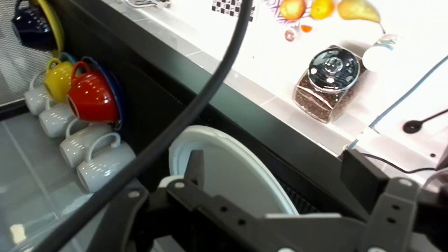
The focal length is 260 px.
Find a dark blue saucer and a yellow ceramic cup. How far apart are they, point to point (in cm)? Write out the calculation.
Dark blue saucer: pixel (115, 94), depth ≈ 41.6 cm
Yellow ceramic cup: pixel (59, 82), depth ≈ 51.0 cm
Offset in the image plane ≈ 15.6 cm
Depth offset = 51.0 − 41.6 = 9.4 cm
Straight-line distance = √(offset in the image plane² + depth offset²) = √(15.6² + 9.4²) = 18.2 cm
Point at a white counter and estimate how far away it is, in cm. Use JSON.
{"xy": [270, 52], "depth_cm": 98.7}
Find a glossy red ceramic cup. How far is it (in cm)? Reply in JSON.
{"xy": [92, 99], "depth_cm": 41.9}
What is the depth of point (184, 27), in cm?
123.5
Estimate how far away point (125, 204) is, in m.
0.10
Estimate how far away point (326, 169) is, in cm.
23.1
